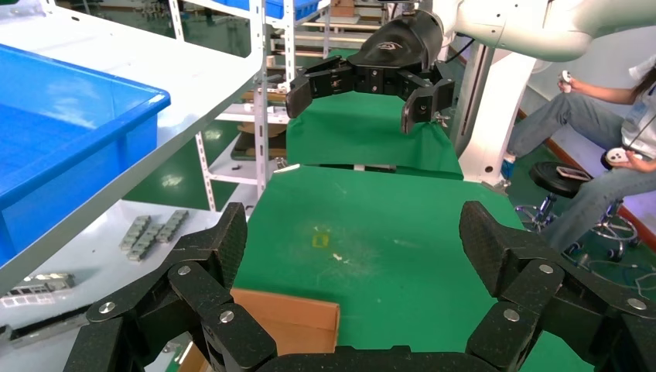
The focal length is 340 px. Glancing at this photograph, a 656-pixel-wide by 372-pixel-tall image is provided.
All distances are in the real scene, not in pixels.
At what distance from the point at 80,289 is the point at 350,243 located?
574 millimetres

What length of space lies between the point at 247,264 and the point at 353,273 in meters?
0.197

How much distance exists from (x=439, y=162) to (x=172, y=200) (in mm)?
1588

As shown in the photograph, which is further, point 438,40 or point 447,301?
point 447,301

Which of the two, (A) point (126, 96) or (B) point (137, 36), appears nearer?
(A) point (126, 96)

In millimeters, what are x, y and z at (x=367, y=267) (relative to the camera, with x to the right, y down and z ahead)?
(72, 144, 628)

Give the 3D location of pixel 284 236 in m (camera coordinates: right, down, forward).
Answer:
(-0.091, 0.095, 0.687)

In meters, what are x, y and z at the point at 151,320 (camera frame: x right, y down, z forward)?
(-0.052, 0.038, 0.097)

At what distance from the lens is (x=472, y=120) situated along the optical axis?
185.8 centimetres

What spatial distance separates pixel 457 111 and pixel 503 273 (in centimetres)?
199.3

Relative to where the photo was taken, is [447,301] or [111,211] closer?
[447,301]

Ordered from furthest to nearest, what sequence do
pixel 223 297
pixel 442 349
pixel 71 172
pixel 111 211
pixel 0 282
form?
1. pixel 111 211
2. pixel 442 349
3. pixel 71 172
4. pixel 0 282
5. pixel 223 297

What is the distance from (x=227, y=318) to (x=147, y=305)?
2.9cm

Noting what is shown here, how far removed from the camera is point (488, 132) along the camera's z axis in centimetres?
184.6

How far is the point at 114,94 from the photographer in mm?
378

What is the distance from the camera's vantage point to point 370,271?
2.036 ft

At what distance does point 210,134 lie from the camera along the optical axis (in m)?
2.812

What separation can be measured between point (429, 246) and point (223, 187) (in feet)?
5.817

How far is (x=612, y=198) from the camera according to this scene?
1440 mm

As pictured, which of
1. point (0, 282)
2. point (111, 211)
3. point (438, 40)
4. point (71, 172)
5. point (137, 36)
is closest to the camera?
point (0, 282)

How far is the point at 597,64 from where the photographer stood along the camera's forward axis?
8.230 ft

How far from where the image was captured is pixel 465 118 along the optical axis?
6.135 ft

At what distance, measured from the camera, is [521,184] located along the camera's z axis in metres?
2.523
